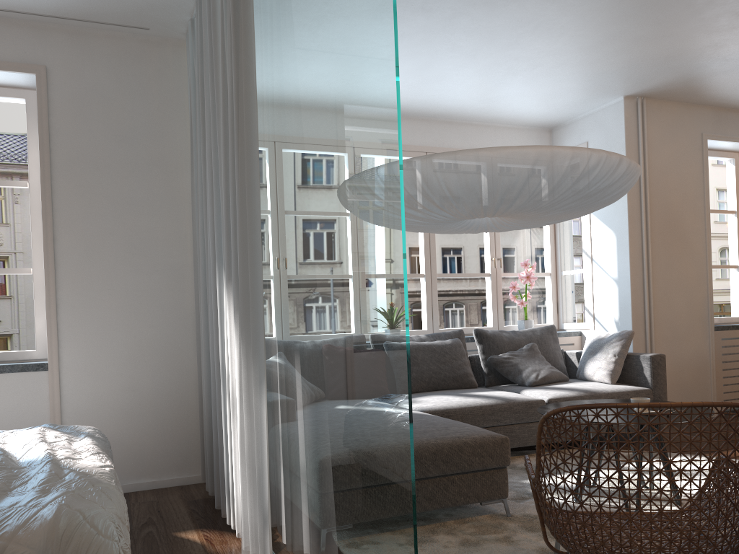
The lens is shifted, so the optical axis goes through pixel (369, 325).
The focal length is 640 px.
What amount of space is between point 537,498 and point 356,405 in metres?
0.79

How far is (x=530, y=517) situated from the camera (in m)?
3.06

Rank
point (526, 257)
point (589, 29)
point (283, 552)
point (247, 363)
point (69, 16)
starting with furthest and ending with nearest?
point (526, 257)
point (589, 29)
point (69, 16)
point (283, 552)
point (247, 363)

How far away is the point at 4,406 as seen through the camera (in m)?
3.63

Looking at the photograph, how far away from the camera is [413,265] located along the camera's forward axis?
55.0 meters

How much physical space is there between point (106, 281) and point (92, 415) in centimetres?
81

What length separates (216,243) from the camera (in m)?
3.01

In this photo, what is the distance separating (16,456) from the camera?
2.34m

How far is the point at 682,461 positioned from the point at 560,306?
14.9ft

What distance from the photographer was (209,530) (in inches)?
121

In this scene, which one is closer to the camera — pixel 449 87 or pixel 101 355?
pixel 101 355

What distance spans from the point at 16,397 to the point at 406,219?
245cm

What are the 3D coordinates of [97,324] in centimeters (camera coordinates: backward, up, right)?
(-382, 0, -163)

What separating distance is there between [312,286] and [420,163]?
0.86m

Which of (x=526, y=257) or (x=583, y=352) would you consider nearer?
(x=583, y=352)

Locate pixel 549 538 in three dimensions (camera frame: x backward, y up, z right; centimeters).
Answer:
(-276, -92, 78)

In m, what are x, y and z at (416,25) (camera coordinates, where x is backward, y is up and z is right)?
(-3.93, 1.84, 0.29)

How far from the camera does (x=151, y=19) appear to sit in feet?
12.2

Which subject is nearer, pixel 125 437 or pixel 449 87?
pixel 125 437

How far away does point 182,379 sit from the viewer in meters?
4.00

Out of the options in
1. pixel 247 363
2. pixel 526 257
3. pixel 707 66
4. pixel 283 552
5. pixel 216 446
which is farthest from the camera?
pixel 526 257

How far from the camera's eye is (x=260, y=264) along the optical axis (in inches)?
94.6

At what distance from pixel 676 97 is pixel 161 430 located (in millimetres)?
4923
